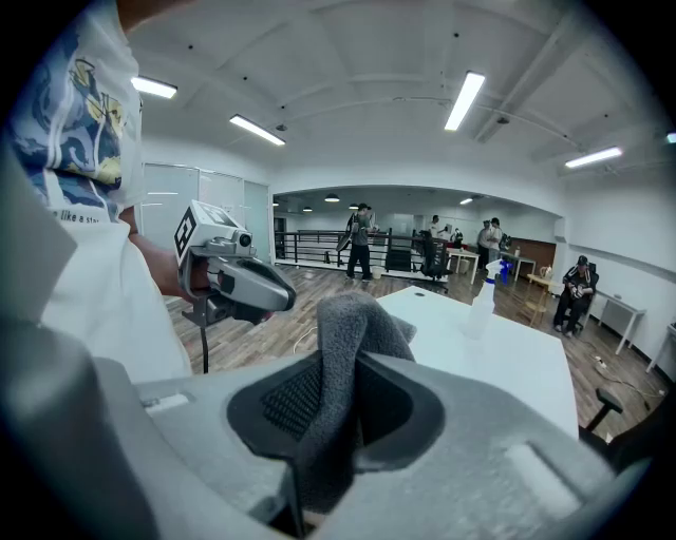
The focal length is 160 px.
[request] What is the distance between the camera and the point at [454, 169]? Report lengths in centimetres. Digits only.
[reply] 260.8
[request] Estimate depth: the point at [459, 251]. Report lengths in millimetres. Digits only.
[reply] 3383
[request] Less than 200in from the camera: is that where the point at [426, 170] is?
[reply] Yes
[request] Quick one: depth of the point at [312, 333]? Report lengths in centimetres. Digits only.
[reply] 162.2
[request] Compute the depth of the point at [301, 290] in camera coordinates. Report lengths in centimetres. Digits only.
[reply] 274.5
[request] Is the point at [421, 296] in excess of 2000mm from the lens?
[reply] No
